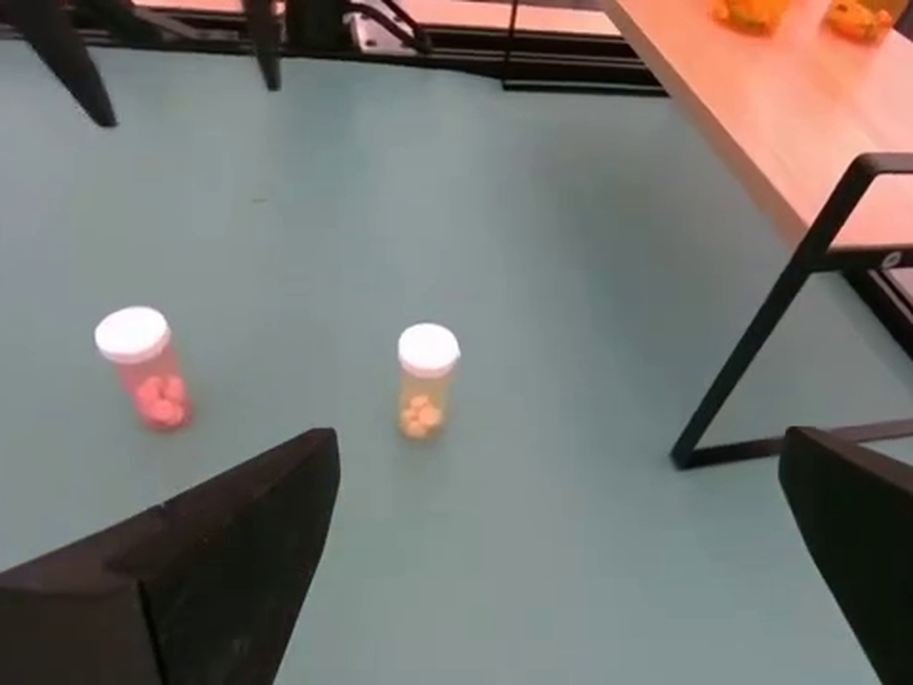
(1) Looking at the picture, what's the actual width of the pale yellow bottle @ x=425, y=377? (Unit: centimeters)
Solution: 2.2 cm
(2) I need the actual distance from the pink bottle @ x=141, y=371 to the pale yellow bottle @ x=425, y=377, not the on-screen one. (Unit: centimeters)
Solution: 11.8 cm
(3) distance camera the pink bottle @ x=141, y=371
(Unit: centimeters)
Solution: 25.4 cm
